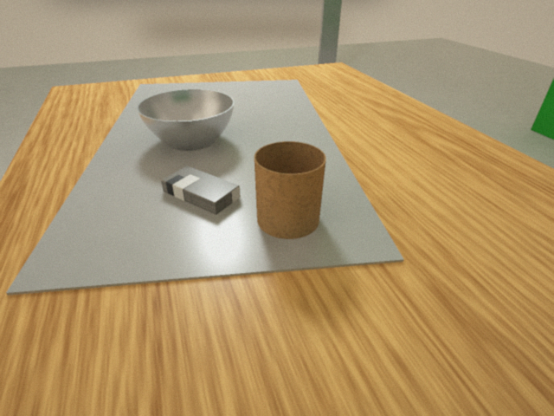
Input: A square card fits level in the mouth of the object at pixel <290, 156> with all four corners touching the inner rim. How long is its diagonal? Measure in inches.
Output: about 2.4 inches
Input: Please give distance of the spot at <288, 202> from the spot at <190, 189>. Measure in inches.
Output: about 4.8 inches
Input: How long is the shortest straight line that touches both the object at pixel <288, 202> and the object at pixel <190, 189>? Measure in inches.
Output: about 1.3 inches
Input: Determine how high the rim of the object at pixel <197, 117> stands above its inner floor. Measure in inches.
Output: about 2.0 inches
